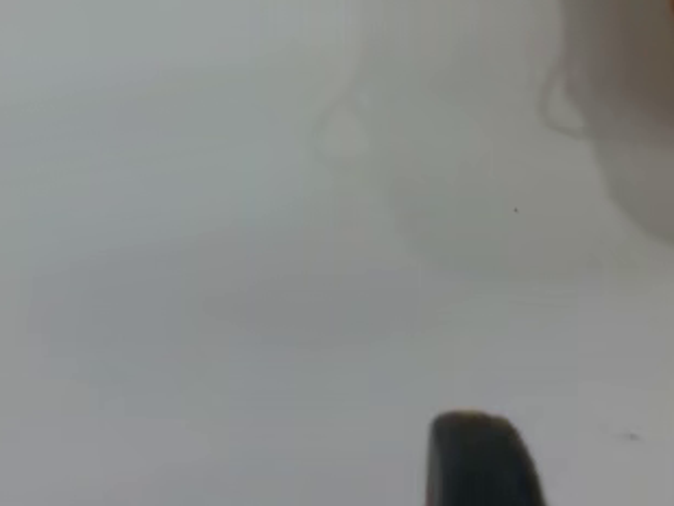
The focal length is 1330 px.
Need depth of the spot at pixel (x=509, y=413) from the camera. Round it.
0.50 meters.
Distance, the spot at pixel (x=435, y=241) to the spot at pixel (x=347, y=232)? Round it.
0.03 meters.
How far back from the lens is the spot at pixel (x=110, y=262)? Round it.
0.53 meters.
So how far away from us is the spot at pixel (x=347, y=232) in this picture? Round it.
0.53 meters.
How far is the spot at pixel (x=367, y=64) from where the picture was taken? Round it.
0.56 meters.
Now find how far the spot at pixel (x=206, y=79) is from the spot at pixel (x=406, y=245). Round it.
0.11 meters.
